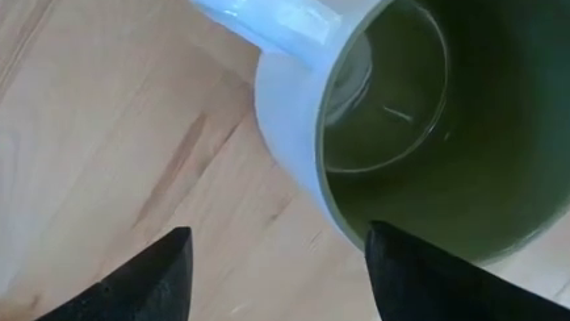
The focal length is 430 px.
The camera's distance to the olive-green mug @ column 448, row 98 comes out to 0.211 m.
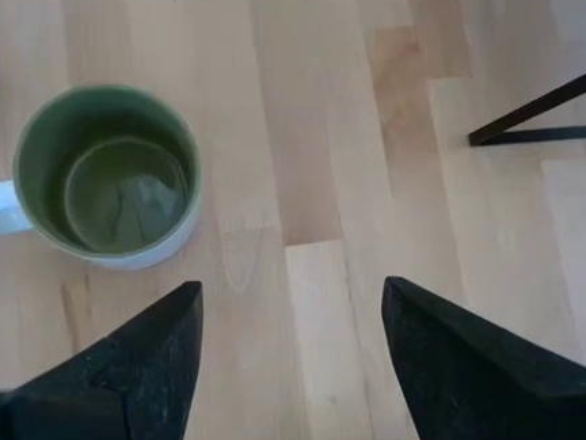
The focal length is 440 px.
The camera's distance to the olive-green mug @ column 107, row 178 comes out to 0.300 m.
